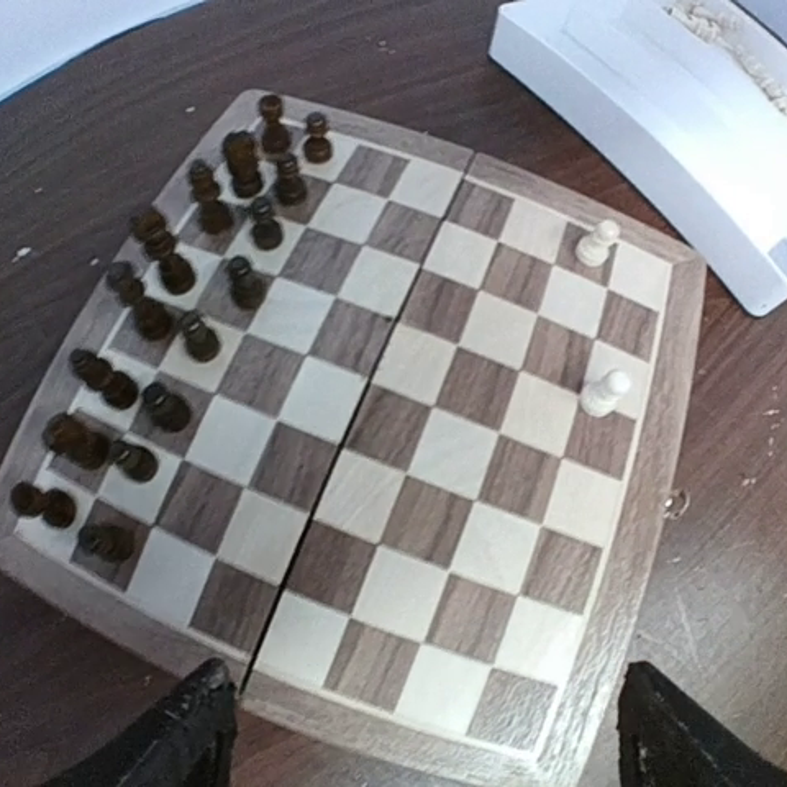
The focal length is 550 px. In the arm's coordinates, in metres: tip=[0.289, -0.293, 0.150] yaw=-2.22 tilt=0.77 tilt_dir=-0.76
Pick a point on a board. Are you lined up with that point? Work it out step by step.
Board: at (392, 520)
Spot straight below the gripper: (396, 646)
Offset right in the picture ≈ -0.003 m
Offset up in the picture ≈ 0.050 m
Picture right, in the arm's axes = (cos(yaw), sin(yaw)) = (cos(-2.22), sin(-2.22)) = (-0.605, -0.797)
Picture up, in the arm's axes = (-sin(yaw), cos(yaw)) = (0.797, -0.605)
Move = offset right × picture right + offset up × picture up = -0.003 × (-0.605, -0.797) + 0.050 × (0.797, -0.605) = (0.042, -0.028) m
New position = tip + move = (0.289, -0.293) + (0.042, -0.028) = (0.331, -0.321) m
Distance to move = √(0.042² + (-0.028)²) = 0.050 m
Lined up (within 0.02 m)? 0.050 ≥ 0.02, so no
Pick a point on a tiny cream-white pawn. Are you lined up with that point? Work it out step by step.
Tiny cream-white pawn: at (599, 397)
Spot straight below the gripper: (396, 646)
Offset right in the picture ≈ 0.084 m
Offset up in the picture ≈ 0.103 m
Picture right, in the arm's axes = (cos(yaw), sin(yaw)) = (cos(-2.22), sin(-2.22)) = (-0.605, -0.797)
Picture up, in the arm's axes = (-sin(yaw), cos(yaw)) = (0.797, -0.605)
Move = offset right × picture right + offset up × picture up = 0.084 × (-0.605, -0.797) + 0.103 × (0.797, -0.605) = (0.031, -0.129) m
New position = tip + move = (0.289, -0.293) + (0.031, -0.129) = (0.320, -0.422) m
Distance to move = √(0.031² + (-0.129)²) = 0.133 m
Lined up (within 0.02 m)? 0.133 ≥ 0.02, so no
